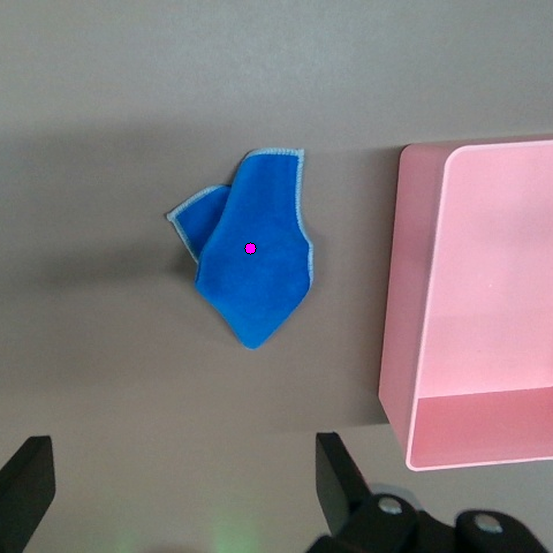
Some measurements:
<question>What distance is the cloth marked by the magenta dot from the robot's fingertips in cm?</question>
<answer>Approx. 28.2 cm.</answer>
